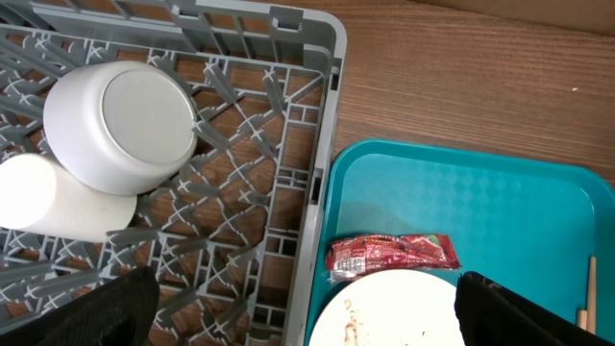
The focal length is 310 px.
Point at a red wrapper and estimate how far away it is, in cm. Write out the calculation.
Location: (361, 255)
Edge pixels: (326, 260), (451, 247)
Size in pixels = √((451 − 326)² + (260 − 247)²) = 126 px
Actual size ≈ 13.2 cm
Depth = focal length × actual size ÷ size in pixels = 310 × 13.2 ÷ 126 = 32.5 cm
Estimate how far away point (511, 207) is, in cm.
33.8
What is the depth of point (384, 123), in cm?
35.9
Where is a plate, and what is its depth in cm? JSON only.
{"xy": [391, 310], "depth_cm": 31.6}
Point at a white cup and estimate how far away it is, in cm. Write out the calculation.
Location: (118, 113)
Edge pixels: (109, 62), (131, 194)
Size in pixels = √((131 − 109)² + (194 − 62)²) = 134 px
Actual size ≈ 10.8 cm
Depth = focal length × actual size ÷ size in pixels = 310 × 10.8 ÷ 134 = 25.0 cm
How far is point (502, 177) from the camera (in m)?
0.34
